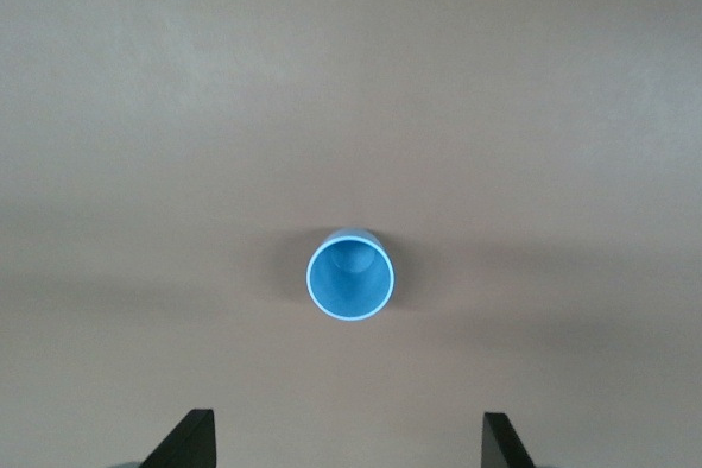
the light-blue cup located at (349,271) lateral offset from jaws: 23 millimetres to the left
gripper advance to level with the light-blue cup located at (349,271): 357 millimetres
